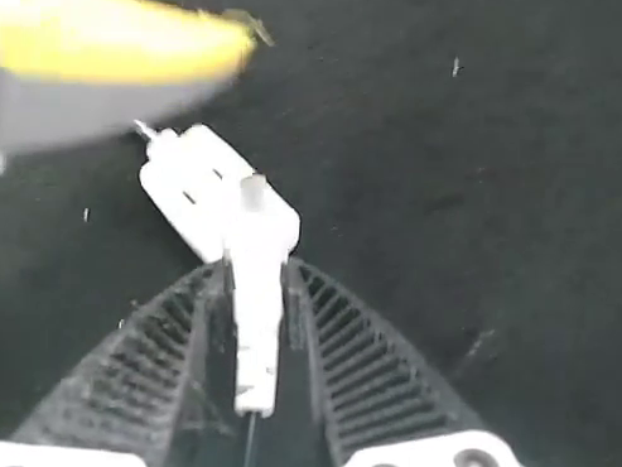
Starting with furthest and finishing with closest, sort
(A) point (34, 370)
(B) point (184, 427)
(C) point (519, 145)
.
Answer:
(C) point (519, 145) → (A) point (34, 370) → (B) point (184, 427)

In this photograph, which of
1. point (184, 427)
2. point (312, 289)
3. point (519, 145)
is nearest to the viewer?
point (184, 427)

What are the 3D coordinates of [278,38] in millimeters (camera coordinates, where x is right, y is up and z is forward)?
(-12, 72, 207)

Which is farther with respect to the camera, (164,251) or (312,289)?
(164,251)

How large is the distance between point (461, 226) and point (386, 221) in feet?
0.08

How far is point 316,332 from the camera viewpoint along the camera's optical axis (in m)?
0.11

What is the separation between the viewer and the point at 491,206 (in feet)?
0.66

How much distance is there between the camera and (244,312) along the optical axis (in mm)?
124

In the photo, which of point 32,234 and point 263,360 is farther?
point 32,234

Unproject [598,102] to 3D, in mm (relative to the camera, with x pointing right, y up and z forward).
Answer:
(105, 48, 210)

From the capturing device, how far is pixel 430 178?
0.20 metres

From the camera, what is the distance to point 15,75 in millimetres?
94

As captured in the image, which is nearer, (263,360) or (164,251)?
(263,360)

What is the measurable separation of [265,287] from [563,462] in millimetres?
122

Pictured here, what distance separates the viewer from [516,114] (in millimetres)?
207

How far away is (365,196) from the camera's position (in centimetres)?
19.8

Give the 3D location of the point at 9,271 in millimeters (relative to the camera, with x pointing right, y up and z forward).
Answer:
(-99, -13, 187)

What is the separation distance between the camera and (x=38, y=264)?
0.19 metres

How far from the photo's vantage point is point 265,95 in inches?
7.98

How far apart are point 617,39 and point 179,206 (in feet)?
0.57

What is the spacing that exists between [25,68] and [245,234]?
0.05 meters

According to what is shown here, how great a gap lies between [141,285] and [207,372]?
0.10 metres

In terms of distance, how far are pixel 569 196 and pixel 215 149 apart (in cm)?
12.3
